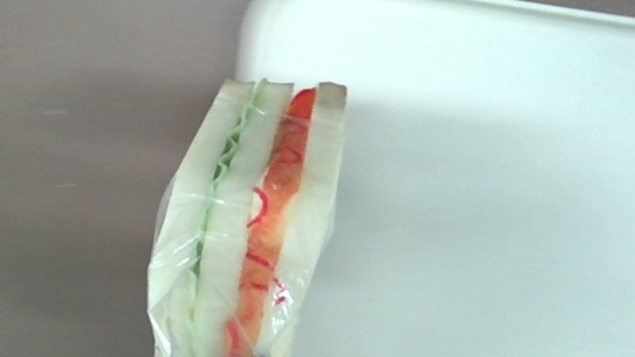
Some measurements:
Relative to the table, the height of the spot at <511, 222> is 0 mm.
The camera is 291 mm above the table.
